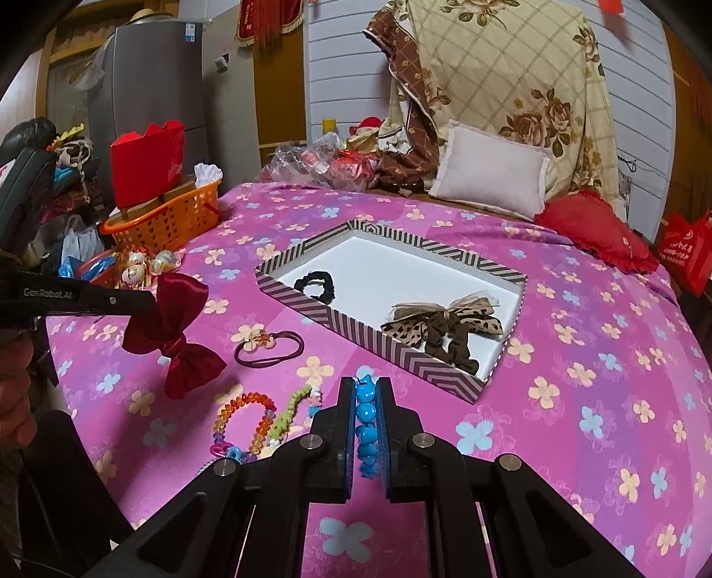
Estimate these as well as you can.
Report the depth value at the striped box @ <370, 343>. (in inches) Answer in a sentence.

The striped box @ <370, 343> is at a depth of 11.3 inches.

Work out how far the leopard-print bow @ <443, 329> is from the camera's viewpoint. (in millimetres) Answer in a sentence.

Relative to the camera, the leopard-print bow @ <443, 329> sits at a depth of 280 millimetres.

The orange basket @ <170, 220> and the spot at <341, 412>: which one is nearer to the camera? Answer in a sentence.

Of the orange basket @ <170, 220> and the spot at <341, 412>, the one in front from the camera's view is the spot at <341, 412>.

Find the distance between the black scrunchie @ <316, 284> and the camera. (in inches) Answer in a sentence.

The camera sees the black scrunchie @ <316, 284> at a depth of 16.0 inches.

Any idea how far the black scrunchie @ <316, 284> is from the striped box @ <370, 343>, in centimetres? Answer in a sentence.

The striped box @ <370, 343> lies at a distance from the black scrunchie @ <316, 284> of about 15.3 centimetres.

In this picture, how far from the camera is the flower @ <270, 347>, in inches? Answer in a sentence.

From the lens, the flower @ <270, 347> is about 11.9 inches away.

